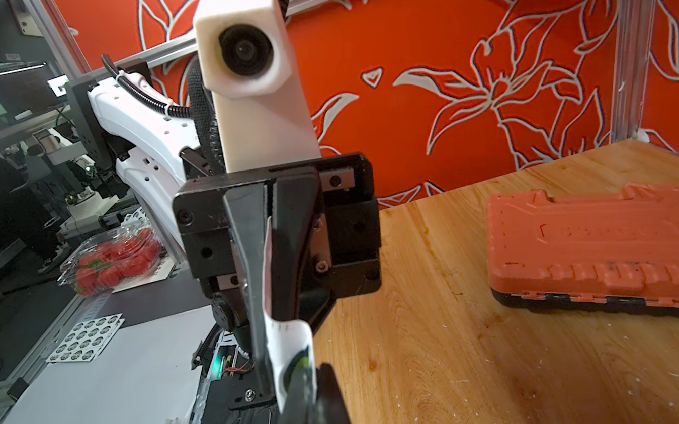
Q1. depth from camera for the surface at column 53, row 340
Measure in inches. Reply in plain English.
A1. The range from the camera to the surface at column 53, row 340 is 27.1 inches.

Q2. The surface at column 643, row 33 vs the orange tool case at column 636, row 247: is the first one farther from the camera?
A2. Yes.

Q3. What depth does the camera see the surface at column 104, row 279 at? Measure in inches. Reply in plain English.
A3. Relative to the camera, the surface at column 104, row 279 sits at a depth of 30.8 inches.

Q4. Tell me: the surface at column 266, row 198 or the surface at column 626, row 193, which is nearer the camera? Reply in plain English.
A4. In the depth comparison of the surface at column 266, row 198 and the surface at column 626, row 193, the closer one is the surface at column 266, row 198.

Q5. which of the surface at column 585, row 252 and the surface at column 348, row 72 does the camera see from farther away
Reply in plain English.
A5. Of the surface at column 585, row 252 and the surface at column 348, row 72, the more remote from the camera is the surface at column 348, row 72.

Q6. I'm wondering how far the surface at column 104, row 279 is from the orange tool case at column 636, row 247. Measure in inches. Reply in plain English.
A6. The real-world distance between the orange tool case at column 636, row 247 and the surface at column 104, row 279 is approximately 39.0 inches.

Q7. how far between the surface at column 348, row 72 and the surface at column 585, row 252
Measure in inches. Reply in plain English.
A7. A straight line from the surface at column 348, row 72 to the surface at column 585, row 252 would be 18.9 inches long.

